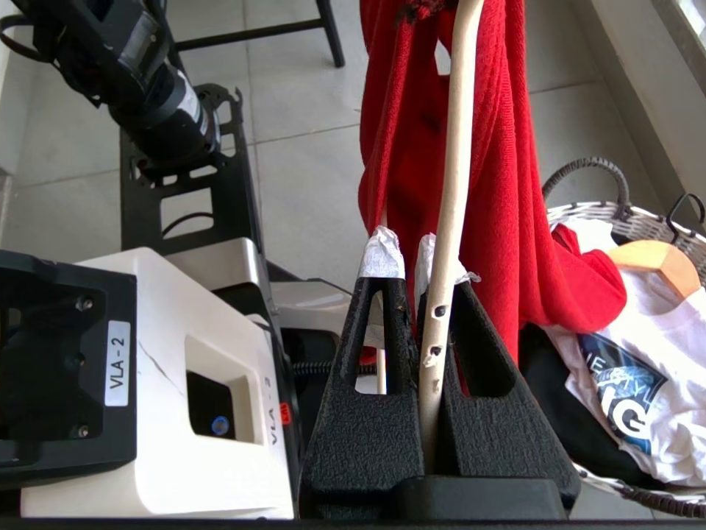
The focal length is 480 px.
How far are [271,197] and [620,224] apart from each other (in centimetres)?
72.8

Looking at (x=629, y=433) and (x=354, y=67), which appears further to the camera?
(x=354, y=67)

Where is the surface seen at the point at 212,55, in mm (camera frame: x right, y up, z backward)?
(-381, 568, -1302)

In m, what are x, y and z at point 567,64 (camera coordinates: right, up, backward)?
(0.530, 0.495, -1.151)

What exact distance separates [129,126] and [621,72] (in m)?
1.039

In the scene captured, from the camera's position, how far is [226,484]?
0.298 m

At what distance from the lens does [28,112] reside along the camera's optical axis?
4.259ft

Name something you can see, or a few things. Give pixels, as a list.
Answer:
- wooden hanger [657,261]

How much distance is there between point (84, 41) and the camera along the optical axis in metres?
0.403

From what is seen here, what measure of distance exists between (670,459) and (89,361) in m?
0.559

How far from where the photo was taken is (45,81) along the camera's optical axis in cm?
133.8

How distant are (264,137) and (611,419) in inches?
37.74

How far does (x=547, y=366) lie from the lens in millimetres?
574

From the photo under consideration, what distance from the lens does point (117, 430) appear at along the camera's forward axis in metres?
0.213

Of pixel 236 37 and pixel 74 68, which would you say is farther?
pixel 236 37

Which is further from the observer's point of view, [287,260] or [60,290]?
[287,260]

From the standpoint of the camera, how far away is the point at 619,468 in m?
0.510

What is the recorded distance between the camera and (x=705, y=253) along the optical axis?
0.595 meters
